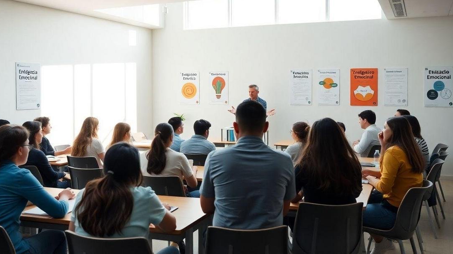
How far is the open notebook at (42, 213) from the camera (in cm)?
286.9
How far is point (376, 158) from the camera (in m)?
4.961
